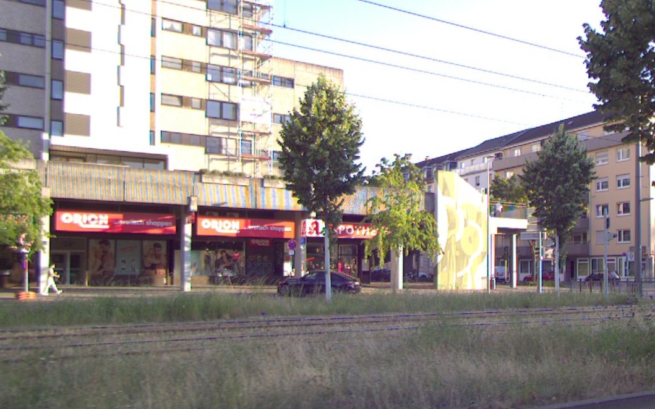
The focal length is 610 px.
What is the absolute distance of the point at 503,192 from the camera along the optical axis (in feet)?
179

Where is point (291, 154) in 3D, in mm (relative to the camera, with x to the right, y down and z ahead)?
(-1082, -1503, 19801)

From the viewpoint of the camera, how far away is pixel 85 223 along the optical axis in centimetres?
3532

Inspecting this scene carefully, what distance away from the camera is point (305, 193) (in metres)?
19.4

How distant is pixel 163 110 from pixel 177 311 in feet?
117

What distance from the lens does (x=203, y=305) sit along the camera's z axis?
16.0 m

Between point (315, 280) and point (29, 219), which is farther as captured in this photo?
point (29, 219)

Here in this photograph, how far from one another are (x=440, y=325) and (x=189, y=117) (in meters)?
44.2

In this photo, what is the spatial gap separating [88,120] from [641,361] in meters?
43.0

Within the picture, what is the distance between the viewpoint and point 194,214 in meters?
43.4

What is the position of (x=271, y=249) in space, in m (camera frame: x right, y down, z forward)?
(-3.96, 3.23, 45.20)

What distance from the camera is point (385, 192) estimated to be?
3504 cm

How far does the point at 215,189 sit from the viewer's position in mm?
36684

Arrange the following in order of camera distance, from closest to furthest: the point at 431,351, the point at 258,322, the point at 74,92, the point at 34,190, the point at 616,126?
the point at 431,351, the point at 616,126, the point at 258,322, the point at 34,190, the point at 74,92

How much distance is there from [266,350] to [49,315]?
9.40m

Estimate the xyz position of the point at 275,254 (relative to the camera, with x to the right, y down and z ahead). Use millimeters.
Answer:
(-3664, 3542, 45373)

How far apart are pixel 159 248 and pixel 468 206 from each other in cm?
2171

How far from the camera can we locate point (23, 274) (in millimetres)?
39101

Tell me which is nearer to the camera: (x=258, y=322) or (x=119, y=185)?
(x=258, y=322)

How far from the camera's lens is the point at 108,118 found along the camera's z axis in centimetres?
4499

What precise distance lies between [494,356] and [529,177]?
17.9 meters

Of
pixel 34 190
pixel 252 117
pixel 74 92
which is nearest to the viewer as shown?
pixel 34 190

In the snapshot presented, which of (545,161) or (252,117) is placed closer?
(545,161)
